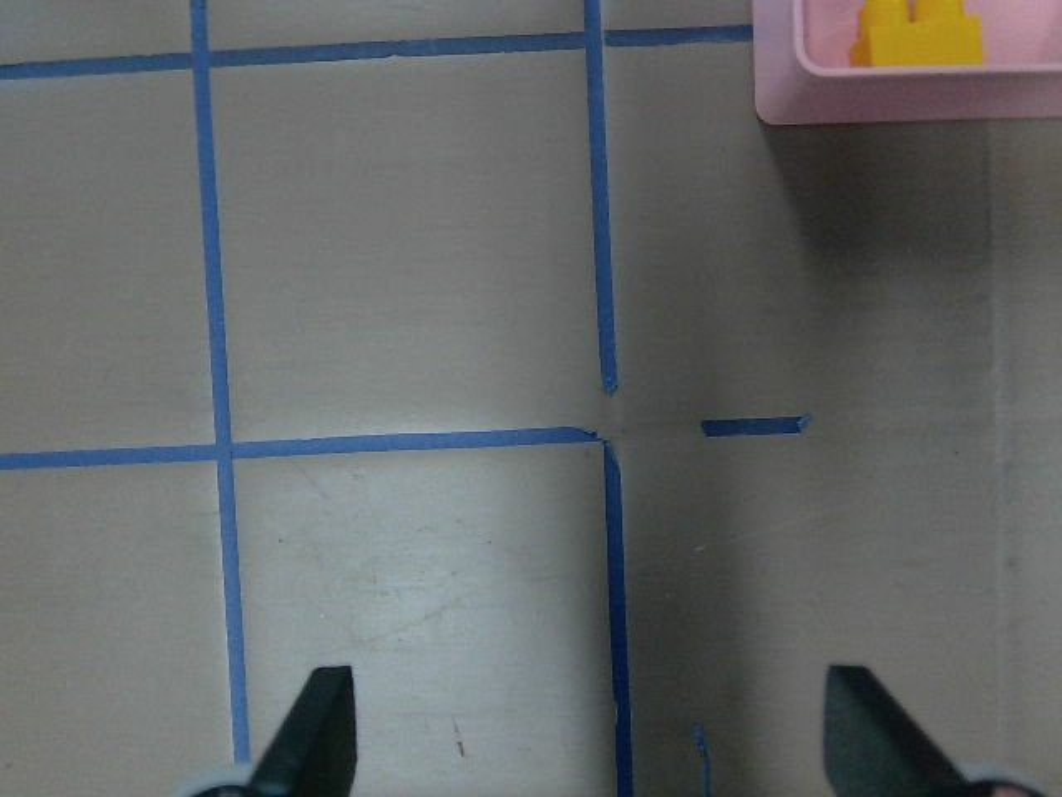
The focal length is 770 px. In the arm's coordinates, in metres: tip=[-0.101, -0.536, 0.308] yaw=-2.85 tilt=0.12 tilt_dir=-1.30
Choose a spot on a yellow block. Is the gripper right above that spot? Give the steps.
Yellow block: pixel (941, 37)
Where the gripper would land: (559, 496)
Error right in the image ≈ 0.225 m
Error up in the image ≈ 0.261 m
Image right, in the arm's axes = (cos(yaw), sin(yaw)) = (cos(-2.85), sin(-2.85)) = (-0.958, -0.287)
Image up, in the arm's axes = (-sin(yaw), cos(yaw)) = (0.287, -0.958)
Move = error right × image right + error up × image up = 0.225 × (-0.958, -0.287) + 0.261 × (0.287, -0.958) = (-0.141, -0.315) m
New position = tip + move = (-0.101, -0.536) + (-0.141, -0.315) = (-0.242, -0.851) m
Distance to move = √((-0.141)² + (-0.315)²) = 0.345 m
Lined up (within 0.02 m)? 0.345 ≥ 0.02, so no
